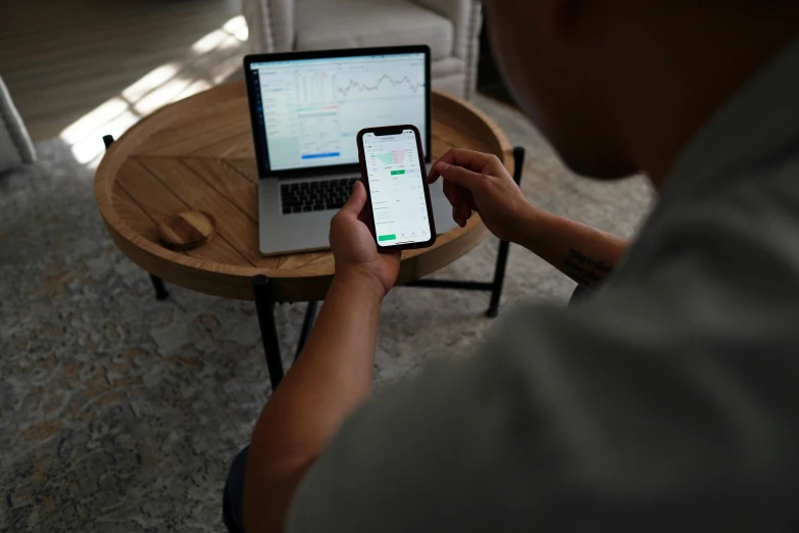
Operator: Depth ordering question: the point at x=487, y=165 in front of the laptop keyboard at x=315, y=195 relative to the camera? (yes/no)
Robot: yes
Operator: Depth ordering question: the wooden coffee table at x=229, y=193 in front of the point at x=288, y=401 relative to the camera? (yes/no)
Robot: no
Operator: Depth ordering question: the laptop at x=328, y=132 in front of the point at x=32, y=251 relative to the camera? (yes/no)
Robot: yes
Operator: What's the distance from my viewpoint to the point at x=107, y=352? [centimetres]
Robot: Estimated at 150.8 centimetres.
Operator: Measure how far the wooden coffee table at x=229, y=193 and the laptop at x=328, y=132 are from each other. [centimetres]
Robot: I get 19.5 centimetres.
